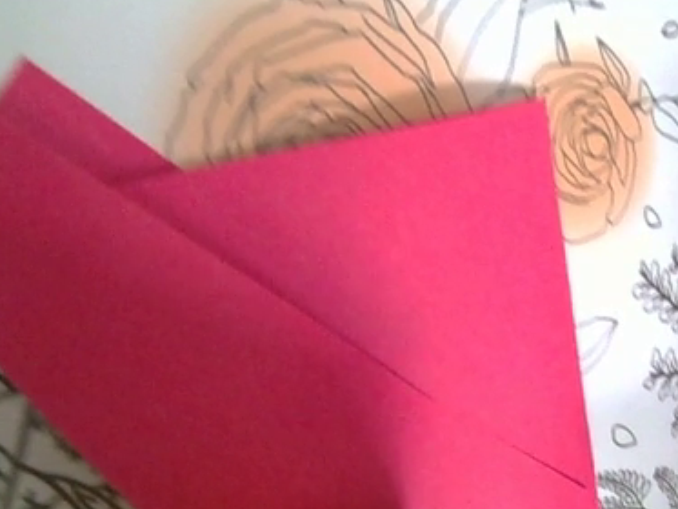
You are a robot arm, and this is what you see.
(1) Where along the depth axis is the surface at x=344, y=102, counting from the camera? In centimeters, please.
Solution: 8.4 centimeters
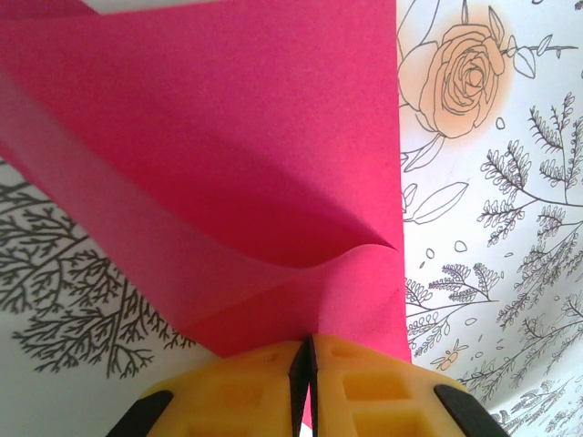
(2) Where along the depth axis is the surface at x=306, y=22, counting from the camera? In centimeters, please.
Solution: 6.2 centimeters
